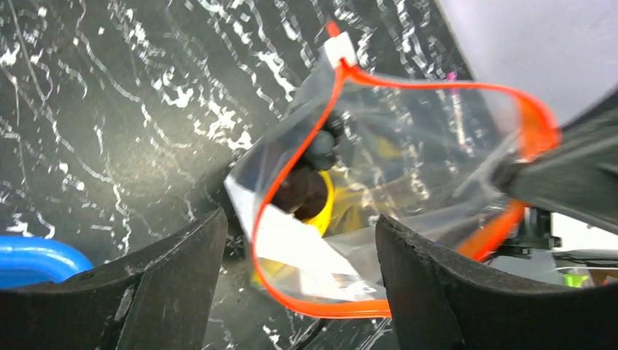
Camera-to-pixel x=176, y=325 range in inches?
Looks like 3.7 inches.

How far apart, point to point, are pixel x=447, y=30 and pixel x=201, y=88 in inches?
19.4 inches

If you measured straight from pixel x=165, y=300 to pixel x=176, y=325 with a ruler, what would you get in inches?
About 0.5 inches.

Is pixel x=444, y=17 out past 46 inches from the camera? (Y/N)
N

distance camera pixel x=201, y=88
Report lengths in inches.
14.4 inches.

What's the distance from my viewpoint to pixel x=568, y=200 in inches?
The depth is 5.0 inches.

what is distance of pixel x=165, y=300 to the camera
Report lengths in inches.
Its depth is about 3.4 inches.

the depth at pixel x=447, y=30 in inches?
About 23.6 inches from the camera.

